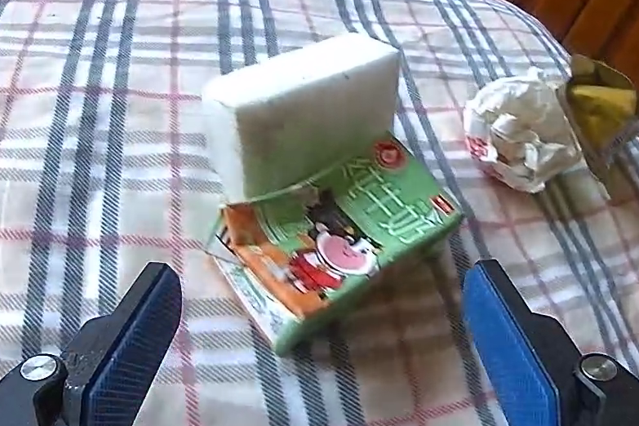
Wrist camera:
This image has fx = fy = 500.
<question>Can you estimate how long the white foam block is, in cm? Number only.</question>
<answer>8.0</answer>
<question>open gripper how much for the white foam block, in cm? Number only.</question>
<answer>4.6</answer>
<question>What depth would a depth sensor at the camera report for the white tissue at (521,135), in cm? Number only.</question>
<answer>23.3</answer>
<question>The white foam block — depth, in cm? Number only.</question>
<answer>17.3</answer>
